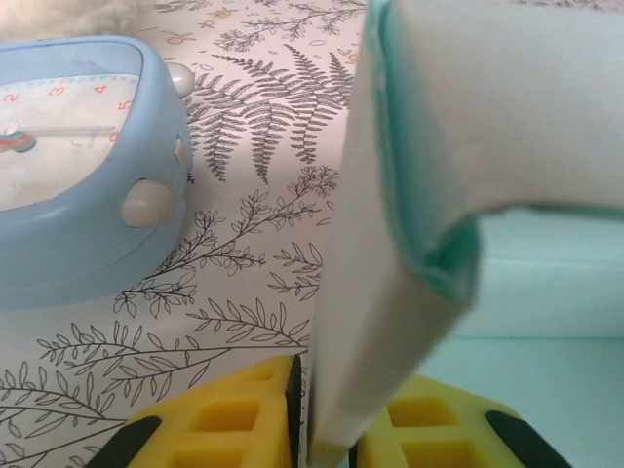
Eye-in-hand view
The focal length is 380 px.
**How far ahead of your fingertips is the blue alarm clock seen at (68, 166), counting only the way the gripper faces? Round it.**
4 centimetres.

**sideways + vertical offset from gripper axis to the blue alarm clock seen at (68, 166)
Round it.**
Left 7 centimetres and up 4 centimetres.

